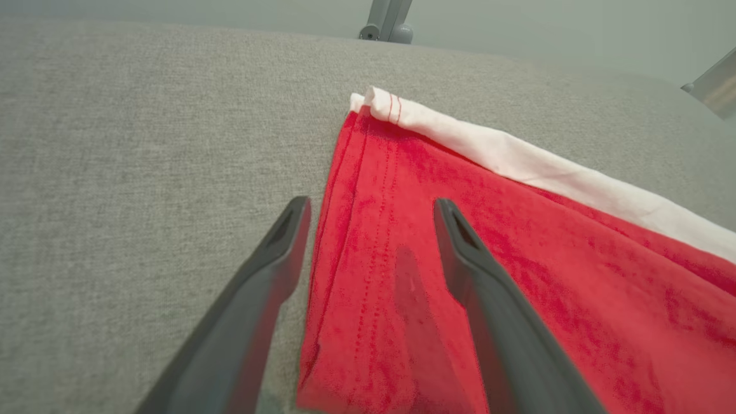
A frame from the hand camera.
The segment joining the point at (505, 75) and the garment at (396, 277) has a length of 0.242 m.
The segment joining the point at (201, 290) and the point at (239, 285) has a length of 0.050 m.
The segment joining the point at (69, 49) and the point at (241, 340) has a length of 0.207 m.
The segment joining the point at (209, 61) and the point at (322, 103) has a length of 0.074 m.
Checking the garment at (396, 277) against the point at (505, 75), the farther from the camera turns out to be the point at (505, 75).
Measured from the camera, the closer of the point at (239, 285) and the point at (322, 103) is the point at (239, 285).
